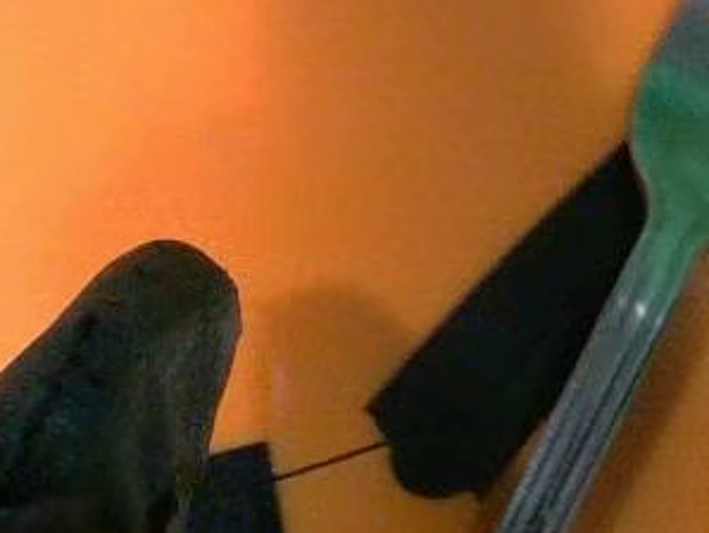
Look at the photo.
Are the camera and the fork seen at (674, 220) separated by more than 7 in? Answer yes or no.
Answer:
no
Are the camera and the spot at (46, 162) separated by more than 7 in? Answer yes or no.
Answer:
no
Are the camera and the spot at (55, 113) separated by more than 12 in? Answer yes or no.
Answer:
no
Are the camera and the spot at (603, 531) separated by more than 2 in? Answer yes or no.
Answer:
yes
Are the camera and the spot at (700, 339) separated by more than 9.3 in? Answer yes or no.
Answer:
no
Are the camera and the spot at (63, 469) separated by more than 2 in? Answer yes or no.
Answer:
yes
